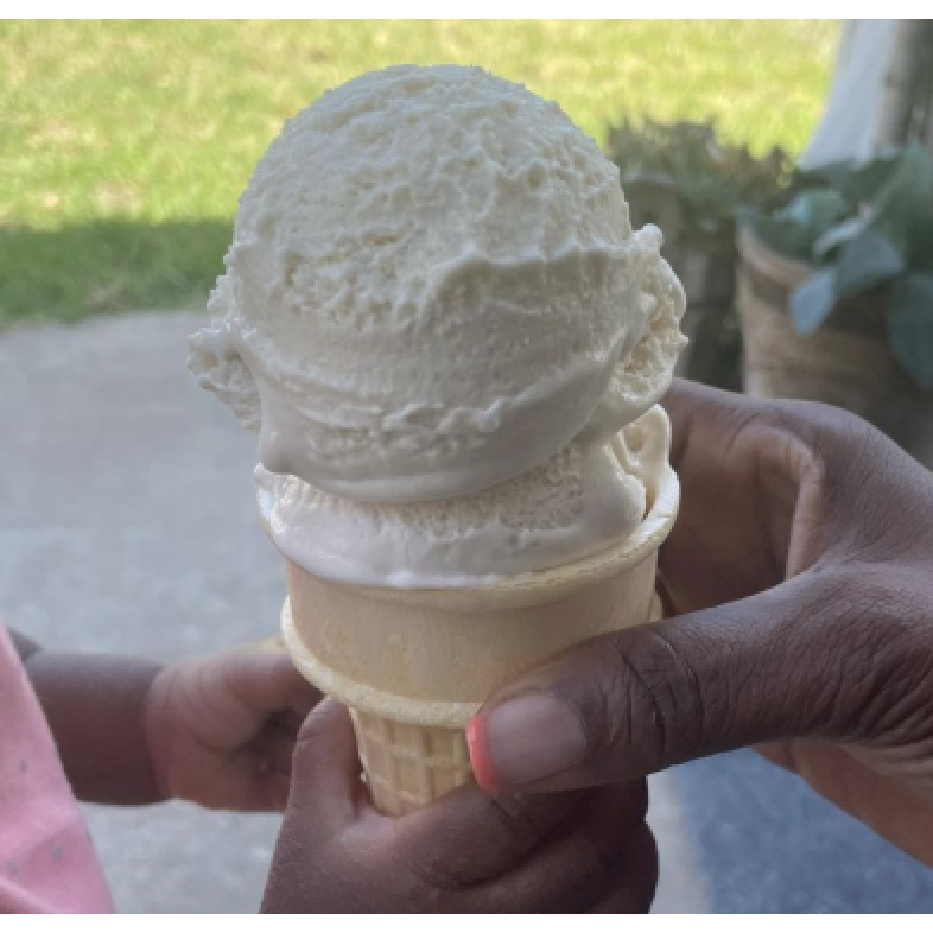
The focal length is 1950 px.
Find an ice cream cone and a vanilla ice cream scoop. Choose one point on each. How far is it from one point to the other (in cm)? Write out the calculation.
Ice cream cone: at (459, 651), depth ~ 25.9 cm
Vanilla ice cream scoop: at (438, 290), depth ~ 24.1 cm
Offset across the image ~ 4.6 cm
Depth offset = 25.9 - 24.1 = 1.8 cm
Straight-line distance = sqrt(offset across the image**2 + depth offset**2) = sqrt(4.6**2 + 1.8**2) = 4.9 cm
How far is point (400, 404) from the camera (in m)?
0.245
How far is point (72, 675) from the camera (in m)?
0.334
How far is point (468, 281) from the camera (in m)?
0.241
